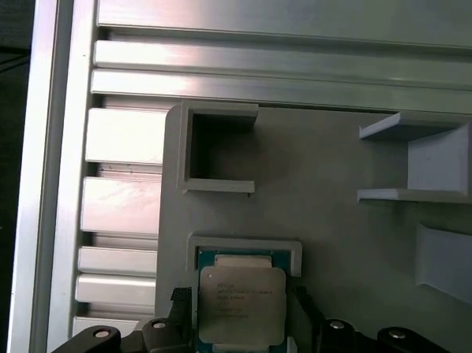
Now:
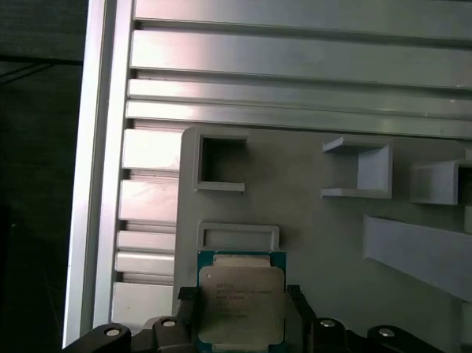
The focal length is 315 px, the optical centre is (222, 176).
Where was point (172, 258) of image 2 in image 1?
[152, 282]
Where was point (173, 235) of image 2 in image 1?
[153, 253]
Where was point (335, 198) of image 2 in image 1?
[376, 202]
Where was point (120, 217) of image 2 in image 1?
[82, 227]
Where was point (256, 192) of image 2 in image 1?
[269, 194]
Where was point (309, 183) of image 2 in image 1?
[340, 182]
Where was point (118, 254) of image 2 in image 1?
[80, 279]
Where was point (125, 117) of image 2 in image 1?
[91, 92]
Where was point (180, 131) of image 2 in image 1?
[164, 111]
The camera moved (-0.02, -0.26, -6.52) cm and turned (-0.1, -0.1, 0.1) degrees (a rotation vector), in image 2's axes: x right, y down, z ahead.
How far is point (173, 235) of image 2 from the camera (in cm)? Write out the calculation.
In image 1: (153, 253)
Lens distortion: small
Corrected for the turn = (153, 253) rotated by (0.1, 0.1, -0.1) degrees = (154, 253)
Parallax in x = 154 - 173 = -19 px
Pixels from centre = 154 - 222 = -68 px
Depth = (focal length * move right - pixels from centre * move ahead) / parallax = (315 * (-0.02) - (-68) * (-6.52)) / (-19) = (-6.3 - 443.36) / (-19) = -449.66 / (-19) = 23.7 cm
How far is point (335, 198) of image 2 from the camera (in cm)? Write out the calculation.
In image 1: (376, 202)
Lens distortion: small
Corrected for the turn = (376, 202) rotated by (0.1, 0.1, -0.1) degrees = (377, 201)
Parallax in x = 377 - 335 = 42 px
Pixels from centre = 377 - 222 = 155 px
Depth = (focal length * move right - pixels from centre * move ahead) / parallax = (315 * (-0.02) - 155 * (-6.52)) / 42 = (-6.3 - (-1010.6)) / 42 = 1004.3 / 42 = 23.9 cm
